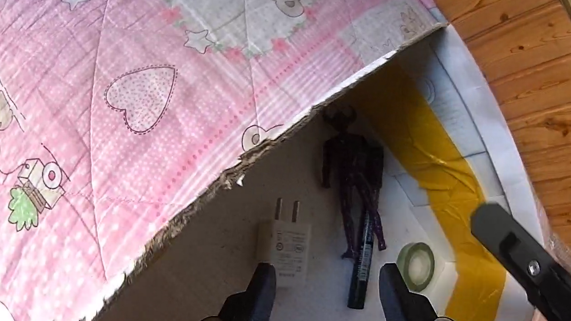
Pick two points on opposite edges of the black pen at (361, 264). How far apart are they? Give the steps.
Real size: about 7.6 cm
Edge pixels: (354, 309), (370, 215)
Size in the image = sqrt((370 - 354)^2 + (309 - 215)^2) = 95 px
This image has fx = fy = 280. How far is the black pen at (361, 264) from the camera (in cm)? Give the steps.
Distance from the camera = focal length * real size / size in the image = 280 * 7.6 / 95 = 22.4 cm
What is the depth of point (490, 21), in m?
0.324
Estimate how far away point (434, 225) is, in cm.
26.0
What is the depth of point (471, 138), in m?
0.173
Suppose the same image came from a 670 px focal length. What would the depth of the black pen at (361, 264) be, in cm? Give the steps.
Distance from the camera = focal length * real size / size in the image = 670 * 7.6 / 95 = 53.6 cm
